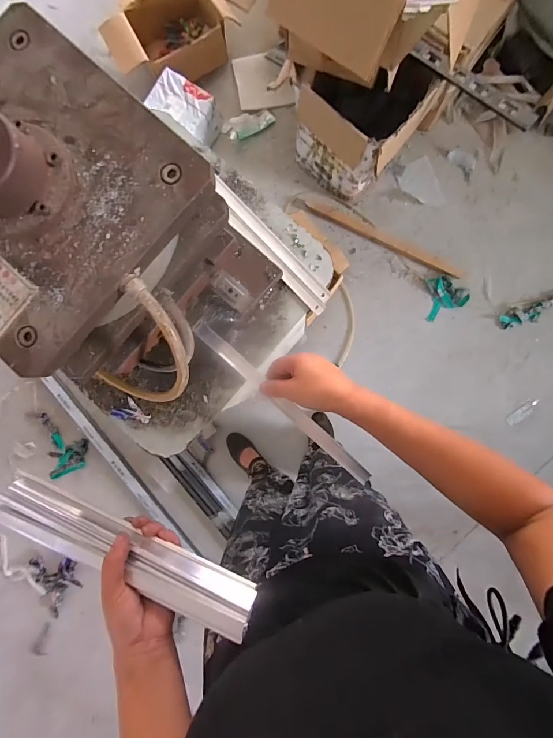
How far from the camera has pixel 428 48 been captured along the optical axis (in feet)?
3.453

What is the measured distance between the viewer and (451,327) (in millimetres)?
1409

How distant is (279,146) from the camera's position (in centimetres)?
142.7

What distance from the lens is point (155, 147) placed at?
272 mm

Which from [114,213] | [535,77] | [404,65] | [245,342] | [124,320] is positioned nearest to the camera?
[114,213]

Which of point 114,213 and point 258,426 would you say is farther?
point 258,426

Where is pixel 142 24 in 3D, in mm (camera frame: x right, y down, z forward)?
(-497, -1274, 1294)

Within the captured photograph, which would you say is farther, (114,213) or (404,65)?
(404,65)

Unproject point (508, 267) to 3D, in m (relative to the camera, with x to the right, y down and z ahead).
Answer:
(0.914, -0.400, 1.380)

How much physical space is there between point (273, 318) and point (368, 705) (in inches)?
17.07

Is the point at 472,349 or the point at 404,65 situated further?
the point at 472,349

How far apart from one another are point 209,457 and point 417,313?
101.9cm

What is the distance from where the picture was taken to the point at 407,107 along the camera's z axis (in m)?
1.144

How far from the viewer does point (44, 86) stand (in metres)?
0.277

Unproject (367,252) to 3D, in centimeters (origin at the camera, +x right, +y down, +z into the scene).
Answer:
(36.7, -46.9, 141.2)

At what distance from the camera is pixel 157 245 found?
0.901 feet

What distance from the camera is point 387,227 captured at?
4.668 feet

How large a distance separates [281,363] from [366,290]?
107.1 centimetres

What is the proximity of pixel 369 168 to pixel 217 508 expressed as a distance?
1333mm

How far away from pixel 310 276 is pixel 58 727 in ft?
6.692

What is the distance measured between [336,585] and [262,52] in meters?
1.836

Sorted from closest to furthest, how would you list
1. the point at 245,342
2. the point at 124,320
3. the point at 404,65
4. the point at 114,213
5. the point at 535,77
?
1. the point at 114,213
2. the point at 124,320
3. the point at 245,342
4. the point at 404,65
5. the point at 535,77

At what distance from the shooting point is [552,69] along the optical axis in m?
1.261
